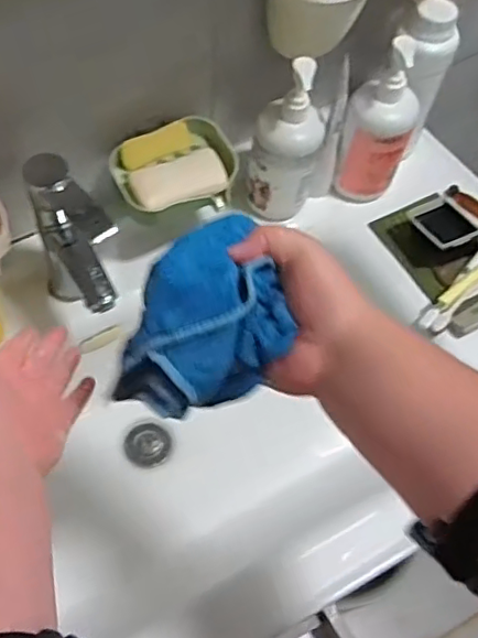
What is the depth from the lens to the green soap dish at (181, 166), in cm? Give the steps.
Opposite edges: (109, 166), (237, 166)
True span across the line of sight ≈ 13.8 cm
Span in pixels = 237 − 109 = 128 px
Focal length ≈ 620 px
Distance from the camera = focal length × true span / span in pixels = 620 × 13.8 / 128 = 66.8 cm
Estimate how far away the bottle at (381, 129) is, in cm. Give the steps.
Opposite edges: (411, 36), (350, 202)
True span across the line of sight ≈ 19.6 cm
Span in pixels = √((411 − 350)² + (202 − 36)²) = 177 px
Distance from the camera = focal length × true span / span in pixels = 620 × 19.6 / 177 = 68.7 cm
